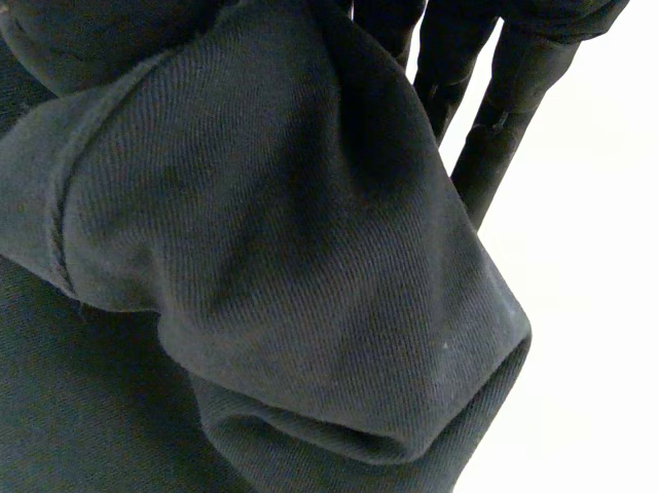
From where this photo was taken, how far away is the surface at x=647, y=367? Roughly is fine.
The depth is 43 cm.
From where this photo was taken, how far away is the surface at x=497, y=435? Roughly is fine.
The depth is 41 cm.
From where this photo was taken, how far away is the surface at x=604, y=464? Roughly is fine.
The depth is 40 cm.
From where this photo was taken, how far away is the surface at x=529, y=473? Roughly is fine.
The depth is 40 cm.
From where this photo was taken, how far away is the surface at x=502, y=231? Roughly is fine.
The depth is 50 cm.
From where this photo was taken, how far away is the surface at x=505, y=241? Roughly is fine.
The depth is 50 cm.
